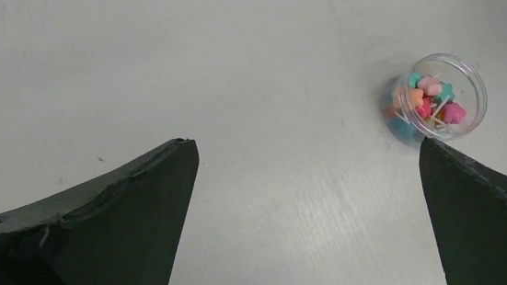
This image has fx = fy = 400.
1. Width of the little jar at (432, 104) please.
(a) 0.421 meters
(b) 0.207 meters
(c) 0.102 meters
c
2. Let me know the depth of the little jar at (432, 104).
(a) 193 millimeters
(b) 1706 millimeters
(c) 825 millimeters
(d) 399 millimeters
d
